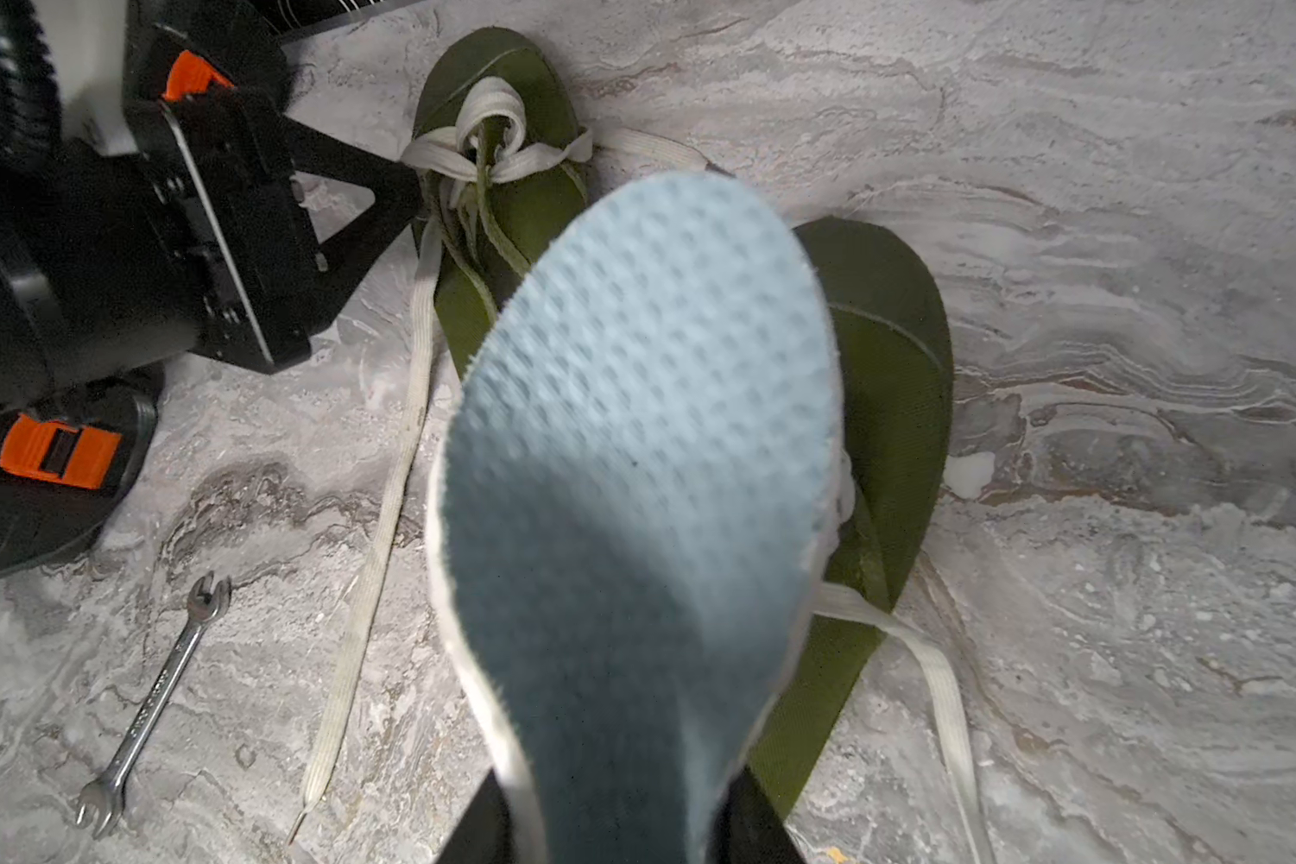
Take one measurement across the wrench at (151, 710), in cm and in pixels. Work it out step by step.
True size: about 15.0 cm
Edge pixels: (90, 822), (224, 578)
Apparent size = sqrt((224 - 90)^2 + (822 - 578)^2) = 278 px
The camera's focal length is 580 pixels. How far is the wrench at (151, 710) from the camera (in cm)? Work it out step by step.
Depth = focal length * true size / apparent size = 580 * 15.0 / 278 = 31.3 cm
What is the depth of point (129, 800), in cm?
32.5
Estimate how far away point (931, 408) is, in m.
0.202
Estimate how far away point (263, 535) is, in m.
0.336
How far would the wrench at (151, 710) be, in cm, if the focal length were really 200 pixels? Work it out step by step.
Depth = focal length * true size / apparent size = 200 * 15.0 / 278 = 10.8 cm
